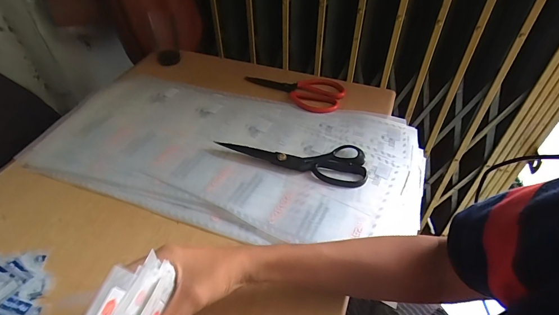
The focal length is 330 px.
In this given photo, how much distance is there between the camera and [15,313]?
37.2cm

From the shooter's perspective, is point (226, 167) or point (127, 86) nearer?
point (226, 167)

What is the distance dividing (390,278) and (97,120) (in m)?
0.552

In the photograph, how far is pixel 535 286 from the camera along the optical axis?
9.29 inches

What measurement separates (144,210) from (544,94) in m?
0.890

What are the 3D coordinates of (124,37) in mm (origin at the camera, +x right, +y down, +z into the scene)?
(-362, -280, 766)

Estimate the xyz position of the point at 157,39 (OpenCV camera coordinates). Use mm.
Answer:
(-269, -262, 728)

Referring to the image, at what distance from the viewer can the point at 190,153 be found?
1.794 feet

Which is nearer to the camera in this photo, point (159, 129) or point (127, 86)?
point (159, 129)

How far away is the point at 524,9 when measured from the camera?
746 millimetres

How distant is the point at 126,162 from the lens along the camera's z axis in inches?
20.86

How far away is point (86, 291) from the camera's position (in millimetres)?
397

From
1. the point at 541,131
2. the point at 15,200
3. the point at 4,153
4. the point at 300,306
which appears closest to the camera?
the point at 300,306

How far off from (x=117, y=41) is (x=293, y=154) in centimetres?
59.5

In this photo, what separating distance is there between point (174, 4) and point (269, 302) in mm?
741

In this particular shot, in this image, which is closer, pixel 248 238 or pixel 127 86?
pixel 248 238

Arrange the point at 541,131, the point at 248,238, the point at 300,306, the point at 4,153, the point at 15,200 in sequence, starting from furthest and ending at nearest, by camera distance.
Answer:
the point at 541,131, the point at 4,153, the point at 15,200, the point at 248,238, the point at 300,306

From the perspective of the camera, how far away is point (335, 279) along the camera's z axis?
0.359 m

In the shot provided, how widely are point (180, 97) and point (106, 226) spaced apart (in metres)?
0.293

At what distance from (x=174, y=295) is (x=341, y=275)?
17.4 cm

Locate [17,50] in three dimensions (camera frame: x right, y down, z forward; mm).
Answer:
(-622, -253, 781)

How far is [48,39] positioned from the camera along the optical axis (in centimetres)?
75.5

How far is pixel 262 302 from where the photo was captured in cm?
37.6
